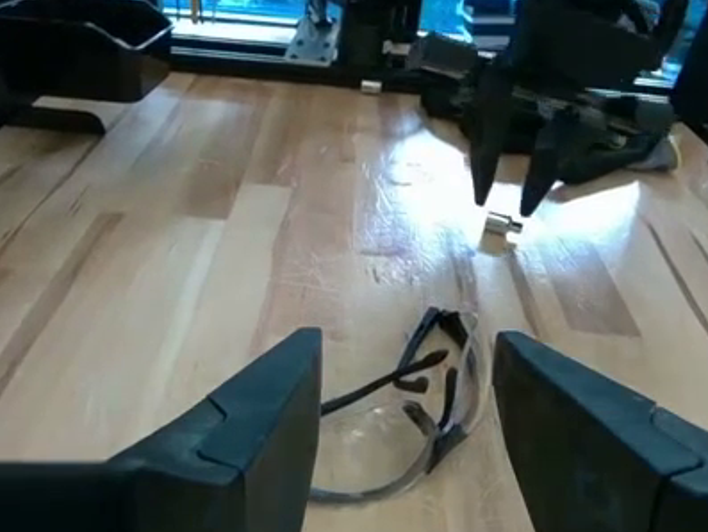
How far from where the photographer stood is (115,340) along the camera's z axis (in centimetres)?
30.1

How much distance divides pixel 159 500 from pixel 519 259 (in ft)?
1.239

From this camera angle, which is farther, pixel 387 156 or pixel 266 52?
pixel 266 52

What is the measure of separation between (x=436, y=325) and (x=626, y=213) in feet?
0.745

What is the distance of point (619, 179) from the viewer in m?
0.508

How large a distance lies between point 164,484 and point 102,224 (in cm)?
37.6

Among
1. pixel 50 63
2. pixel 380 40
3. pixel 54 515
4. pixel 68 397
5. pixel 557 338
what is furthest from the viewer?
pixel 380 40

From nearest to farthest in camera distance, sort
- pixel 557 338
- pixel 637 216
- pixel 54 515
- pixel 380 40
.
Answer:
pixel 54 515, pixel 557 338, pixel 637 216, pixel 380 40

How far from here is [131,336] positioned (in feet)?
0.997

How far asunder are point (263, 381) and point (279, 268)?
0.932 ft

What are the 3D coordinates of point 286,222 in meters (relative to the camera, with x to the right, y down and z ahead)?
(-0.048, -0.031, 0.404)

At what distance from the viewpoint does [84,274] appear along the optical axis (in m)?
0.341

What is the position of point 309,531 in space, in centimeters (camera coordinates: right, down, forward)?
(-1.8, 10.6, 23.1)

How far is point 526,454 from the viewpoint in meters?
0.088

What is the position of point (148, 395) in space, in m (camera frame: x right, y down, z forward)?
(-0.099, 0.062, 0.275)

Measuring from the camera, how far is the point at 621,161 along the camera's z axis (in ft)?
1.694

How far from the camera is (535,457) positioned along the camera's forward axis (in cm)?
8.5

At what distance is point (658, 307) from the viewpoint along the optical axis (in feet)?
1.215

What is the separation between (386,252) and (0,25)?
29.6 centimetres

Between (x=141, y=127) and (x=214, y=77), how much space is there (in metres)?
0.140

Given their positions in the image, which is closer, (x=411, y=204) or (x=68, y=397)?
(x=68, y=397)

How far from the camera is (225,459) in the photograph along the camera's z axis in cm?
6.1

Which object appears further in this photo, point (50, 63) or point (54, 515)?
point (50, 63)
